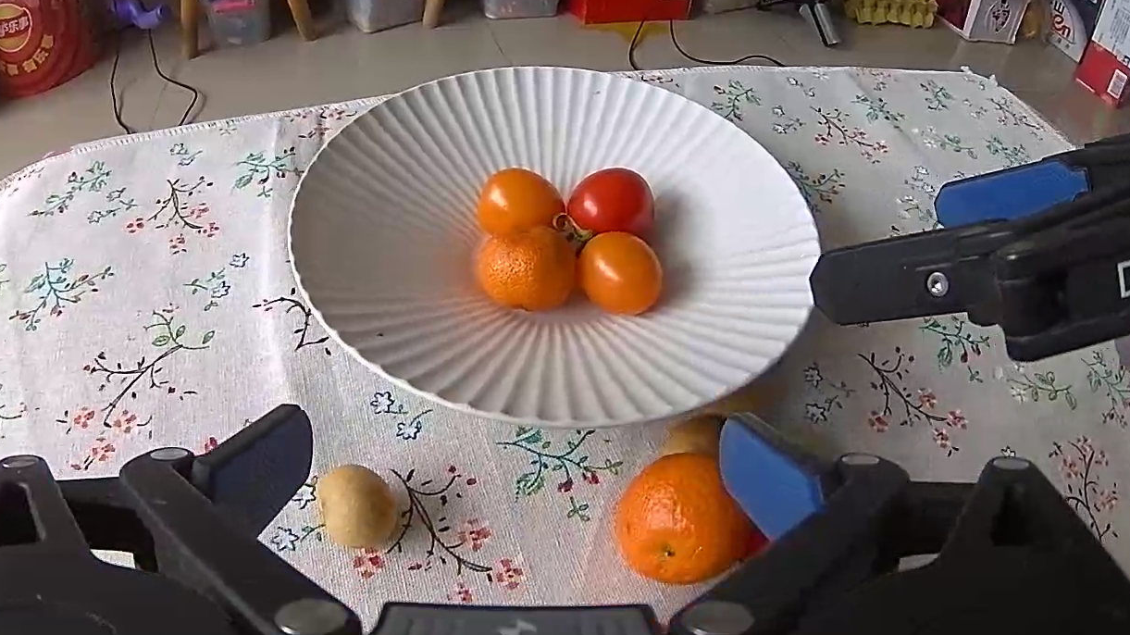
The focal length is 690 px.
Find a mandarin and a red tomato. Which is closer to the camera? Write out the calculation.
Mandarin: pixel (526, 267), depth ≈ 25.2 cm
Red tomato: pixel (612, 202), depth ≈ 27.7 cm
Compare the depths: 25.2 < 27.7
Closer: mandarin
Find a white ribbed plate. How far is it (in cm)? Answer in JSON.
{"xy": [371, 265], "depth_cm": 26.1}
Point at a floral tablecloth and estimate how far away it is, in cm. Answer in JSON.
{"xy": [103, 292], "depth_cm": 27.7}
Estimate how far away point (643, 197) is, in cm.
28.3
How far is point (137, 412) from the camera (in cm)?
23.4
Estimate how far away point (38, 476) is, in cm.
7.7
